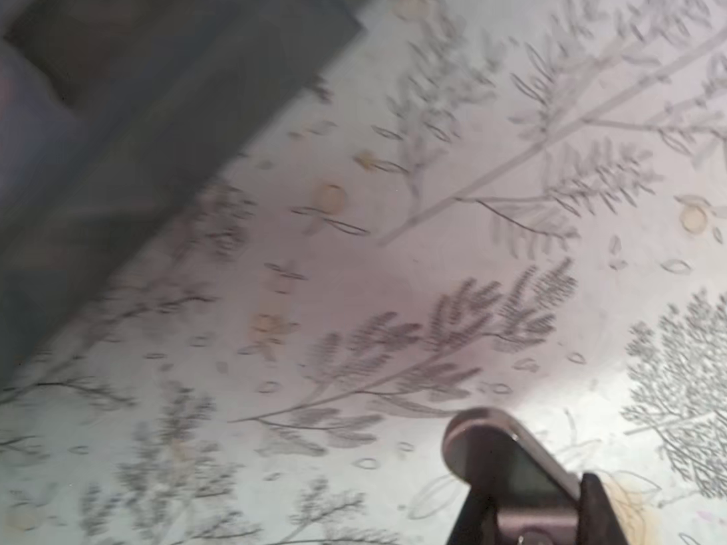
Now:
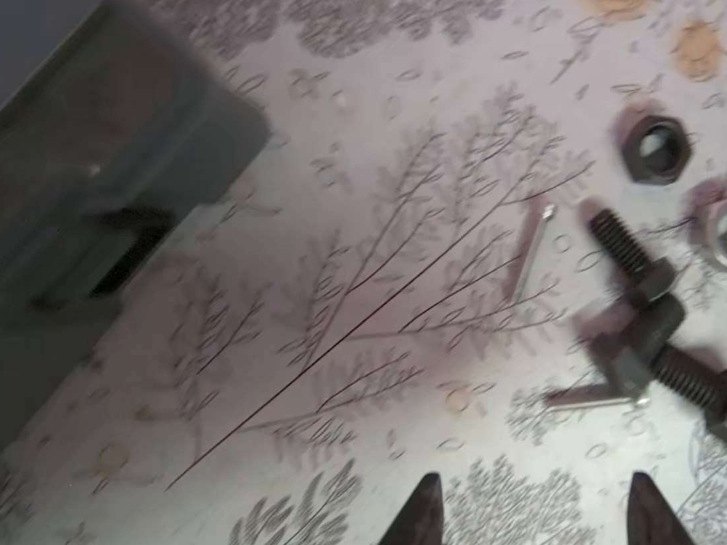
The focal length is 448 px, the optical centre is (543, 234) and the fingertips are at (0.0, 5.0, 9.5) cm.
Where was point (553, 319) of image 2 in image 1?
out of view
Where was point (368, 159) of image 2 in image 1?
out of view
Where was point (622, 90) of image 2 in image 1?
out of view
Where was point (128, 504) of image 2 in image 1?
[340, 251]
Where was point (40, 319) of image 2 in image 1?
out of view
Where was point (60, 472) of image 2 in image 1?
[278, 203]
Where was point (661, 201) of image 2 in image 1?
out of view
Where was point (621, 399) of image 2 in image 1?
out of view
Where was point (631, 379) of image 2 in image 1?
out of view
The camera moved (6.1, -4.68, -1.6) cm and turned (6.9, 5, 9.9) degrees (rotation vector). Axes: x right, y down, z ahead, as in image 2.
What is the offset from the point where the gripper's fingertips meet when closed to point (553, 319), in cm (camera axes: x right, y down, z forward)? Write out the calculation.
Match in image 1: out of view, so can't triangulate
Estimated depth ~ 15.4 cm
Right of the camera ~ 0.3 cm
Down from the camera ~ 2.7 cm
Offset = (right, down, depth) - fingertips = (0.3, 2.7, 15.4) - (0.0, 5.0, 9.5) = (0.3, -2.3, 5.9) cm
Is that point where the fingertips would close? no
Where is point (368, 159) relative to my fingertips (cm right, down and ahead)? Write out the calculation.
Match in image 1: out of view, so can't triangulate
Estimated depth ~ 14.7 cm
Right of the camera ~ -5.7 cm
Down from the camera ~ -2.3 cm
Offset = (right, down, depth) - fingertips = (-5.7, -2.3, 14.7) - (0.0, 5.0, 9.5) = (-5.7, -7.3, 5.2) cm
Is that point where the fingertips would close? no
